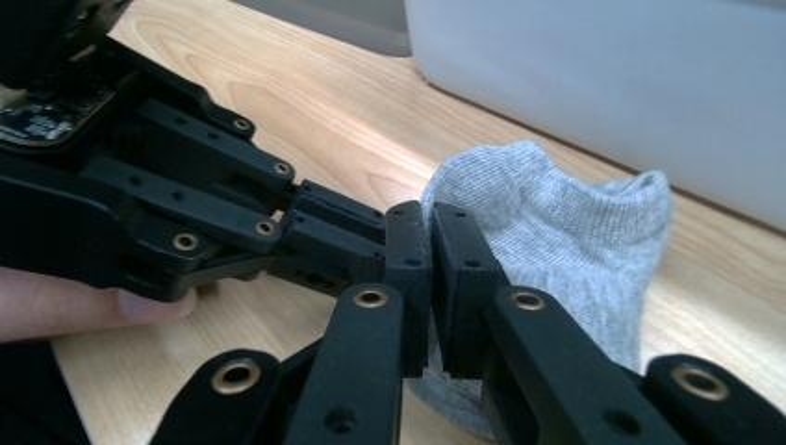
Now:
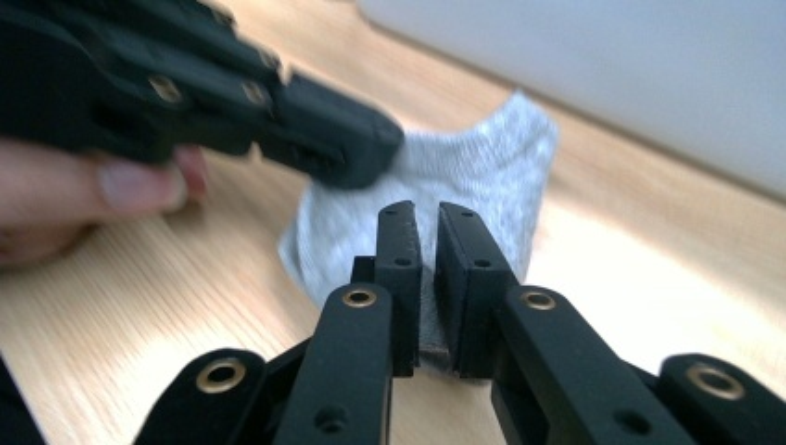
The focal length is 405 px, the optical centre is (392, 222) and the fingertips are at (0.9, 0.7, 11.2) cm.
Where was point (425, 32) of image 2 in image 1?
[490, 96]
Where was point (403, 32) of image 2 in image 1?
[466, 94]
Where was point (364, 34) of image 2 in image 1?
[424, 94]
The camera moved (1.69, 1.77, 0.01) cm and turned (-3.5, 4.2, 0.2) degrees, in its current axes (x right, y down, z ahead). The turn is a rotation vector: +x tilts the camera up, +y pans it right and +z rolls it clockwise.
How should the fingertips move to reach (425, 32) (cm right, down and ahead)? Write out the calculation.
Same point in image 1: (490, 96)
Lens distortion: small
With the camera's turn undone = (490, 96) rotated by (3.5, -4.2, -0.2) degrees = (460, 70)
Parallax in y = 70 - 32 = 38 px
Pixels from centre = 70 - 222 = -152 px
Depth = (focal length * move down - pixels from centre * move ahead) / parallax = (405 * 1.77 - (-152) * 0.01) / 38 = (716.85 - (-1.52)) / 38 = 718.37 / 38 = 18.9 cm
Right of the camera = (x - centre x) * depth / focal length = (425 - 392) * 18.9 / 405 = 1.5 cm
Down from the camera = (y - centre y) * depth / focal length = (32 - 222) * 18.9 / 405 = -8.9 cm
From the fingertips = (right, down, depth) - fingertips = (1.5, -8.9, 18.9) - (0.9, 0.7, 11.2) = (0.6, -9.6, 7.7) cm
Between the fingers? no
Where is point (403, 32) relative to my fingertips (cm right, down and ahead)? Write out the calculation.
Same point in image 1: (466, 94)
Lens distortion: small
With the camera's turn undone = (466, 94) rotated by (3.5, -4.2, -0.2) degrees = (436, 68)
Parallax in y = 68 - 32 = 36 px
Pixels from centre = 68 - 222 = -154 px
Depth = (focal length * move down - pixels from centre * move ahead) / parallax = (405 * 1.77 - (-154) * 0.01) / 36 = (716.85 - (-1.54)) / 36 = 718.39 / 36 = 20.0 cm
Right of the camera = (x - centre x) * depth / focal length = (403 - 392) * 20.0 / 405 = 0.5 cm
Down from the camera = (y - centre y) * depth / focal length = (32 - 222) * 20.0 / 405 = -9.4 cm
From the fingertips = (right, down, depth) - fingertips = (0.5, -9.4, 20.0) - (0.9, 0.7, 11.2) = (-0.4, -10.1, 8.8) cm
Between the fingers? no
